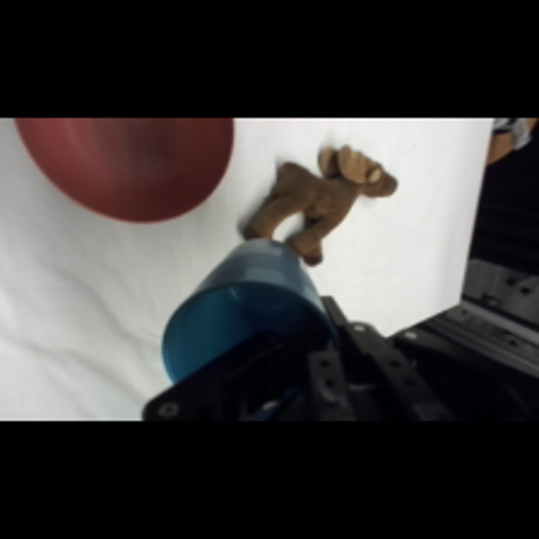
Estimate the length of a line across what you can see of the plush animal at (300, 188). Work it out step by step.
Actual size ≈ 11.1 cm
Edge pixels: (281, 168), (336, 225)
Size in pixels = sqrt((336 - 281)^2 + (225 - 168)^2) = 79 px
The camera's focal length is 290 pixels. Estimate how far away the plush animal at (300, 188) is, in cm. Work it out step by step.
Distance = focal length * actual size / size in pixels = 290 * 11.1 / 79 = 40.7 cm
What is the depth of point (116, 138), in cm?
29.5
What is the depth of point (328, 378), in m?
0.08
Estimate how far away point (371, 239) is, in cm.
51.4
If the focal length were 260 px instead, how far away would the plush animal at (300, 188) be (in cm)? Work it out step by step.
Distance = focal length * actual size / size in pixels = 260 * 11.1 / 79 = 36.5 cm
